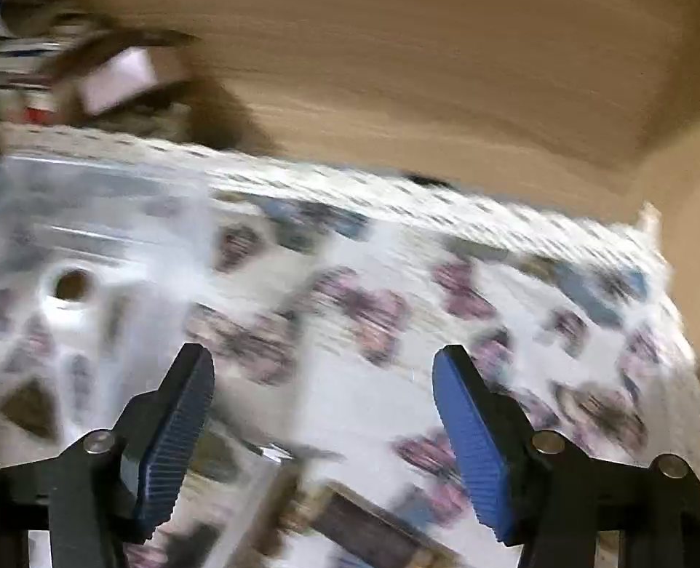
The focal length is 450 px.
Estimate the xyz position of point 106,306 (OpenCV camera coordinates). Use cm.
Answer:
(-13.9, 1.5, 23.2)

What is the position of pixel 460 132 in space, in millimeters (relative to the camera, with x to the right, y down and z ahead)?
(99, -133, 376)

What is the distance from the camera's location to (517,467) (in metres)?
0.072

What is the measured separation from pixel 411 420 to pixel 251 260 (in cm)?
15.3

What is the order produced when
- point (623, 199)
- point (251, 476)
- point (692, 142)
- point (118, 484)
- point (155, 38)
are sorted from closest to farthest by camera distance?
1. point (118, 484)
2. point (251, 476)
3. point (692, 142)
4. point (155, 38)
5. point (623, 199)

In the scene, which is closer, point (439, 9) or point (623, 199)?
point (439, 9)

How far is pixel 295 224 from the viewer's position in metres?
0.331

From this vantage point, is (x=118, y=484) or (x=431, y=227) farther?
(x=431, y=227)

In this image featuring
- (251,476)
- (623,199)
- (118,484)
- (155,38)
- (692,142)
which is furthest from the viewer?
(623,199)

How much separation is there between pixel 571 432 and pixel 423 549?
116 mm

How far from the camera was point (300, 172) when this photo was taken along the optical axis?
0.341m

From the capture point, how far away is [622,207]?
37.2 centimetres

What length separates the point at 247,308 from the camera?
0.925 feet

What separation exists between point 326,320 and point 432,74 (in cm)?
22.1

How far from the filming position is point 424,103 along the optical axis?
36.4 cm

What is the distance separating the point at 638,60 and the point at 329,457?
0.376 meters

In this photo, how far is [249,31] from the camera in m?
0.337

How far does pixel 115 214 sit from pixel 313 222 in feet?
0.506

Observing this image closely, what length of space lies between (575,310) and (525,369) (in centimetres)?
7.1

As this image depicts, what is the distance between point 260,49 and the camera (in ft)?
1.144

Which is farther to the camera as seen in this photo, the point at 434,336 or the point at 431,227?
the point at 431,227

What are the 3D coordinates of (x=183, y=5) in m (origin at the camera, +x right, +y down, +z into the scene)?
(-0.145, -0.244, 0.322)

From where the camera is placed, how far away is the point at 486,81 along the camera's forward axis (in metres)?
0.338
